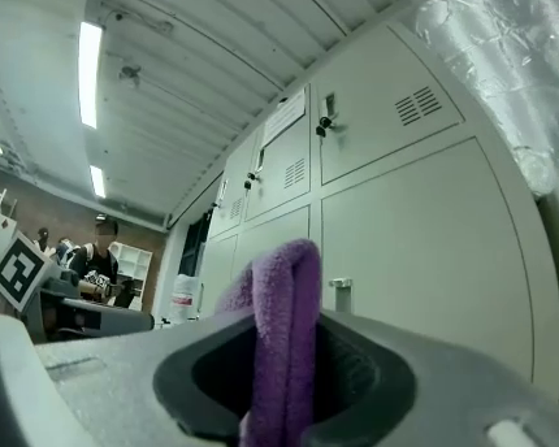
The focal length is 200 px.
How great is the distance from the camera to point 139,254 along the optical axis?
4.296 metres

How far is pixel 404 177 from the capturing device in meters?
0.243

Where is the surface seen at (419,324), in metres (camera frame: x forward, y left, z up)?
(0.181, -0.155, -0.117)

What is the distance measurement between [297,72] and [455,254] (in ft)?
6.108

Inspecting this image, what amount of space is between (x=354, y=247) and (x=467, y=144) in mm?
212

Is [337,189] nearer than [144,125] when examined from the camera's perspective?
Yes

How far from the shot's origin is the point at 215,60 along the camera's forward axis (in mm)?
1358

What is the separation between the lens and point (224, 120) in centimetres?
202.0

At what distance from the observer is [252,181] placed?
636mm

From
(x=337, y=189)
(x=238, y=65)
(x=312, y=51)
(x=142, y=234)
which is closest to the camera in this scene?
(x=337, y=189)

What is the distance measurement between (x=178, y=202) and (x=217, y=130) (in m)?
2.517

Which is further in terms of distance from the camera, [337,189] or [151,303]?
[151,303]

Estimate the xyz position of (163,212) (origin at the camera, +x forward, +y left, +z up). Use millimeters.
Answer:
(4722, 3024, 253)

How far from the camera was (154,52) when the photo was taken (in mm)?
1233

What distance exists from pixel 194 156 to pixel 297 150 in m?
2.633

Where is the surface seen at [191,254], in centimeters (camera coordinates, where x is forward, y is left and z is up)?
(371.8, 172.8, -61.5)

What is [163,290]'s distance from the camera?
374.6cm

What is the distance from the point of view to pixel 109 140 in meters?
2.277

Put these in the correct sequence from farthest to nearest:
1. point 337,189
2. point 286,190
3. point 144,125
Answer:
point 144,125 → point 286,190 → point 337,189

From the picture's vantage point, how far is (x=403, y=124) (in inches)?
10.27

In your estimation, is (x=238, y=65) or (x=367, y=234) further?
(x=238, y=65)

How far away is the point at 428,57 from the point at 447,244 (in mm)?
348

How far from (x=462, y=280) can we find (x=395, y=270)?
0.259 feet
